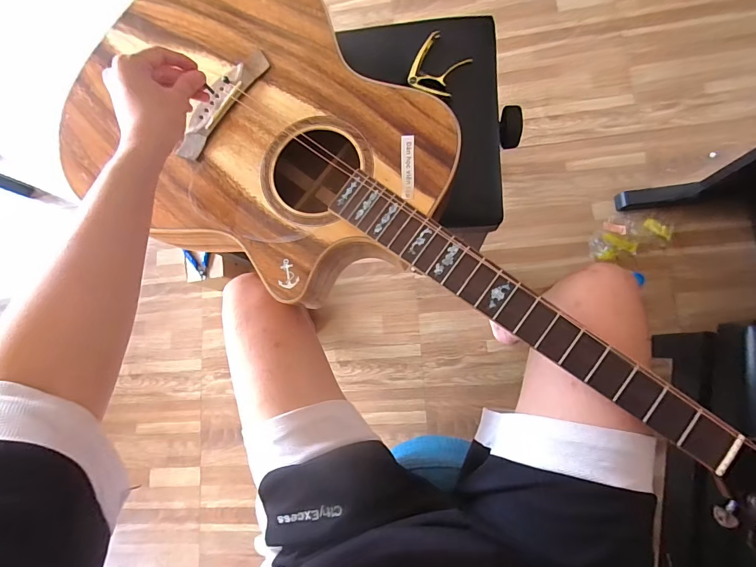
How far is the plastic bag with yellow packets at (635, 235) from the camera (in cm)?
90.0
